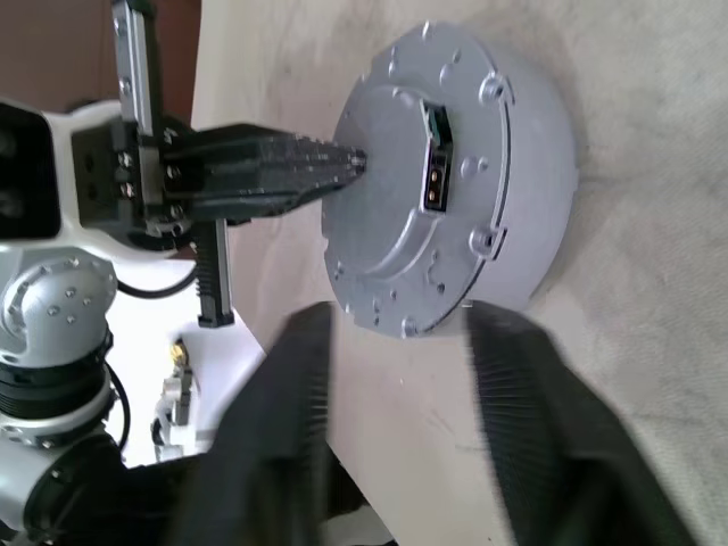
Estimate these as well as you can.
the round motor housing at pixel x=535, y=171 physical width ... 6.0 centimeters
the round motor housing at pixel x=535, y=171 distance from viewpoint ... 10.8 centimeters
